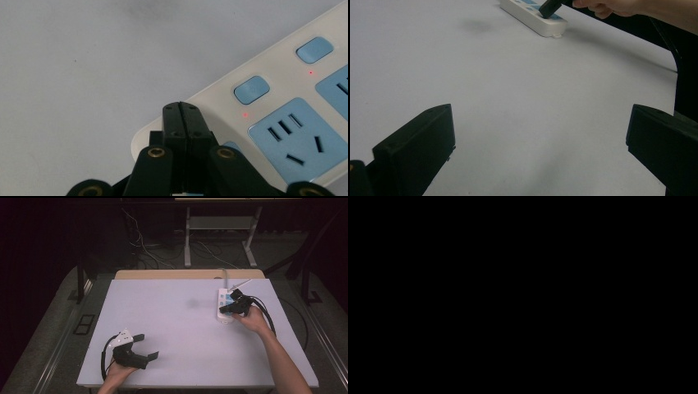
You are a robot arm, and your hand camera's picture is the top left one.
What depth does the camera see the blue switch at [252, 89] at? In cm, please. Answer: I'd estimate 11.1 centimeters.
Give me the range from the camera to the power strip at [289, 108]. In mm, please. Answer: Close to 104 millimeters.
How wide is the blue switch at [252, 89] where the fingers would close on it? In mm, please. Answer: It measures about 11 millimeters.
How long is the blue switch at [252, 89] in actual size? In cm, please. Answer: Estimated 1.7 centimeters.
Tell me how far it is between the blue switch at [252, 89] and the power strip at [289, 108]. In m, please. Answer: Around 0.020 meters, point to point.
